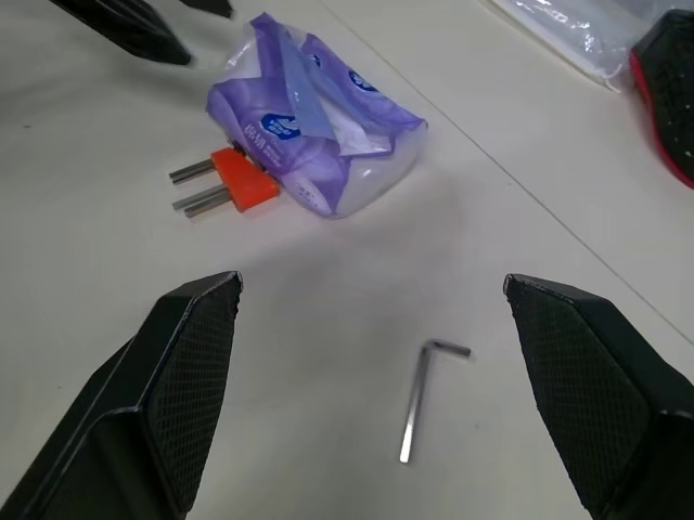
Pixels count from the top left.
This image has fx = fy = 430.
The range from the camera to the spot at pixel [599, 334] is sixty-eight millimetres.
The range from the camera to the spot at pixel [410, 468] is one hundred eighty-eight millimetres.
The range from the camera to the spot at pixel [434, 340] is two hundred thirty-three millimetres.
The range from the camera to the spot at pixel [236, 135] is two hundred sixty-eight millimetres.
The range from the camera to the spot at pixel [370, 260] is two hundred fifty-nine millimetres.
